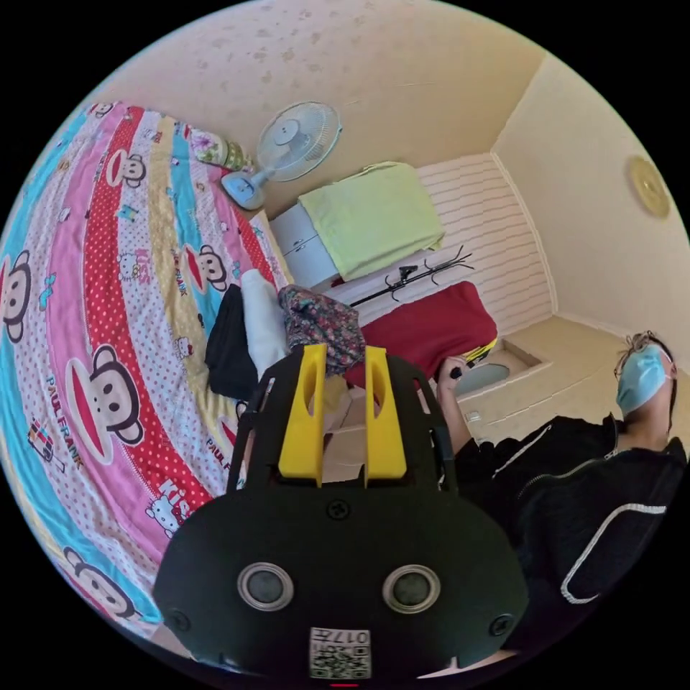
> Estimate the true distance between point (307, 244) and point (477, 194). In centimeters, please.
226.3 centimeters.
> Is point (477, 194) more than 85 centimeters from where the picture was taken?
Yep.
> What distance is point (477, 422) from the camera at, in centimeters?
139.2 centimeters.
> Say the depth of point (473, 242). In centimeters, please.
202.0 centimeters.
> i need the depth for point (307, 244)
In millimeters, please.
2027 millimeters.
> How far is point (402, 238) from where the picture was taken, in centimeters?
185.6 centimeters.
